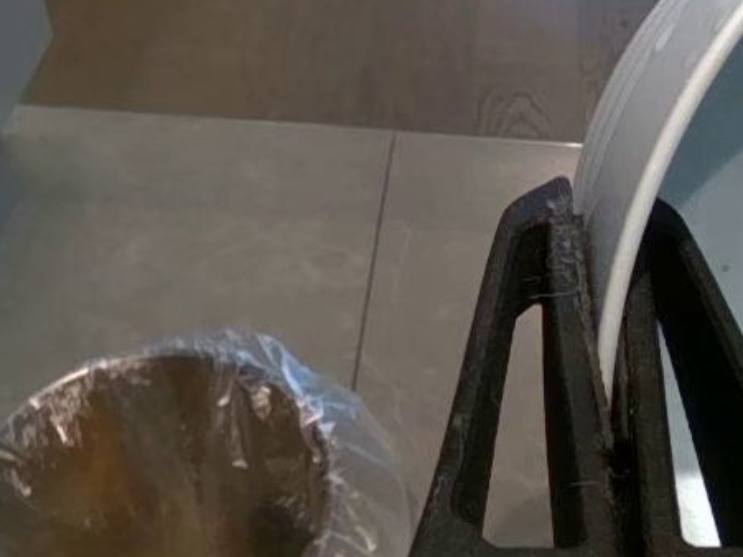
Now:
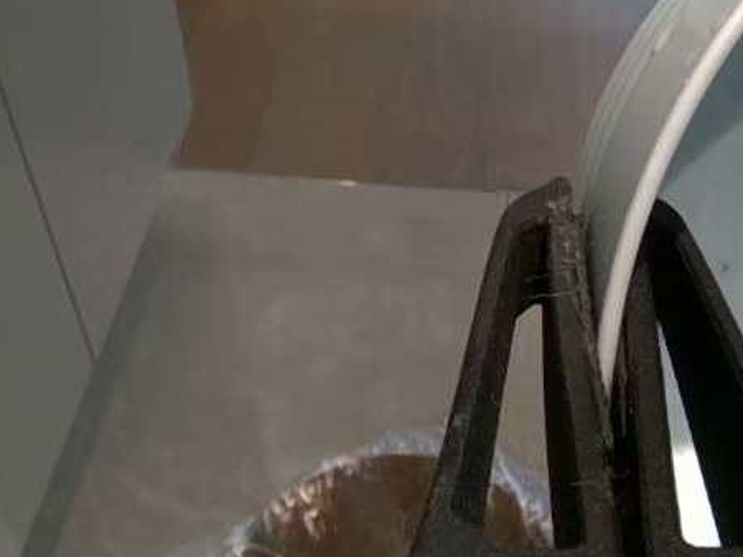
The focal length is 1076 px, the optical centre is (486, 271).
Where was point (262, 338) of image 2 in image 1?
[117, 274]
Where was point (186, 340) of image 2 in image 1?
[36, 276]
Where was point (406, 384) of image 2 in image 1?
[267, 320]
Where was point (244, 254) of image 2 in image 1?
[107, 190]
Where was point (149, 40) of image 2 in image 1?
out of view
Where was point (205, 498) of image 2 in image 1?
hidden
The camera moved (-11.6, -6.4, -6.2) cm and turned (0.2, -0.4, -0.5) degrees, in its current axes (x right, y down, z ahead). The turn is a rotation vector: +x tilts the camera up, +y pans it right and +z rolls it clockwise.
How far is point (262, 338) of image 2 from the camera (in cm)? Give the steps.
Match in image 1: (117, 274)
Lens distortion: small
Corrected for the turn = (117, 274) rotated by (-0.2, 0.4, 0.5) degrees = (125, 275)
Disparity in x = 125 − 262 = -137 px
Pixels from centre = 125 − 486 = -361 px
Depth = (focal length × move right − pixels from centre × move ahead) ÷ disparity = (1076 × (-11.6) − (-361) × (-6.2)) ÷ (-137) = (-12481.6 − 2238.2) ÷ (-137) = -14719.8 ÷ (-137) = 107.4 cm
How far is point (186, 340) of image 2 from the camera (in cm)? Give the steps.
Match in image 1: (36, 276)
Lens distortion: small
Corrected for the turn = (36, 276) rotated by (-0.2, 0.4, 0.5) degrees = (45, 276)
Disparity in x = 45 − 186 = -141 px
Pixels from centre = 45 − 486 = -441 px
Depth = (focal length × move right − pixels from centre × move ahead) ÷ disparity = (1076 × (-11.6) − (-441) × (-6.2)) ÷ (-141) = (-12481.6 − 2734.2) ÷ (-141) = -15215.8 ÷ (-141) = 107.9 cm
